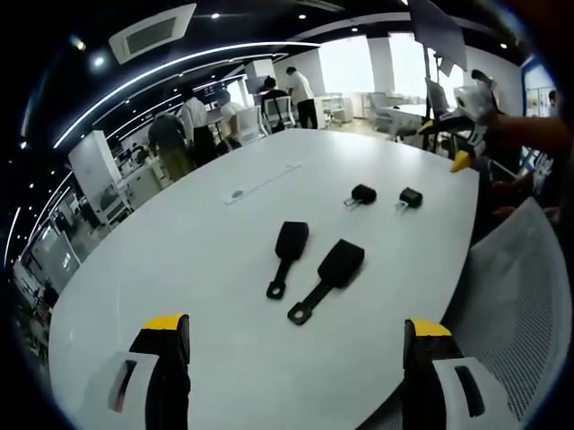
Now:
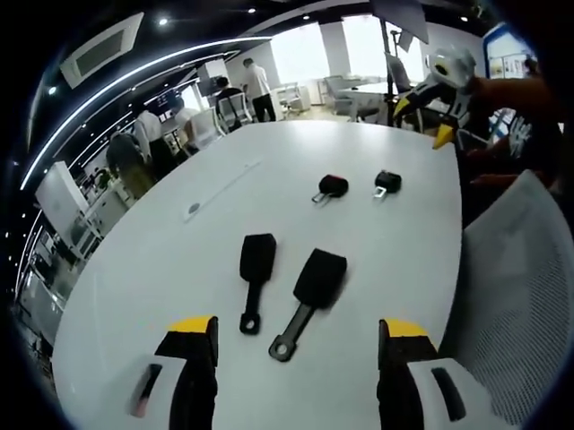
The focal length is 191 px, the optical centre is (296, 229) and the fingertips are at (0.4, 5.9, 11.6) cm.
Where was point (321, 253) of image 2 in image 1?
[345, 243]
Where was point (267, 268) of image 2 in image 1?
[298, 250]
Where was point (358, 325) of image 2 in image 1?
[368, 306]
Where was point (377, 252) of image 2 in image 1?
[392, 252]
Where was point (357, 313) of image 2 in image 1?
[368, 297]
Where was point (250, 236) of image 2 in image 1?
[288, 222]
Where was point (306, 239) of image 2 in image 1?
[334, 233]
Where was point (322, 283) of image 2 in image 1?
[343, 264]
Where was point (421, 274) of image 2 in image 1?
[427, 276]
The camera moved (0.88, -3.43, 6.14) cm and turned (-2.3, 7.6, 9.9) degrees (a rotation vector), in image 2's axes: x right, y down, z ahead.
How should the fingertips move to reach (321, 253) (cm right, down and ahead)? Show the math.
Same point in image 1: (345, 243)
Lens distortion: small
Corrected for the turn = (345, 243) rotated by (2.3, -7.6, -9.9) degrees = (320, 229)
Disparity in y = 229 - 253 = -24 px
Pixels from centre = 229 - 229 = 0 px
Depth = (focal length * move down - pixels from centre * move ahead) / disparity = (191 * (-3.43) - 0 * 6.14) / (-24) = (-655.13 - 0) / (-24) = -655.13 / (-24) = 27.3 cm
Right of the camera = (x - centre x) * depth / focal length = (321 - 296) * 27.3 / 191 = 3.6 cm
Down from the camera = (y - centre y) * depth / focal length = (253 - 229) * 27.3 / 191 = 3.4 cm
Offset = (right, down, depth) - fingertips = (3.6, 3.4, 27.3) - (0.4, 5.9, 11.6) = (3.2, -2.5, 15.7) cm
If I closed now, would that point be between the fingertips? no
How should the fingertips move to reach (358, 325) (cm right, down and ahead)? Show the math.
Same point in image 1: (368, 306)
Lens distortion: too large to triangulate
Depth by eye ≈ 21.3 cm
Right of the camera ≈ 7.9 cm
Down from the camera ≈ 12.4 cm
Offset = (right, down, depth) - fingertips = (7.9, 12.4, 21.3) - (0.4, 5.9, 11.6) = (7.5, 6.5, 9.7) cm
If I closed now, would that point be between the fingertips? no
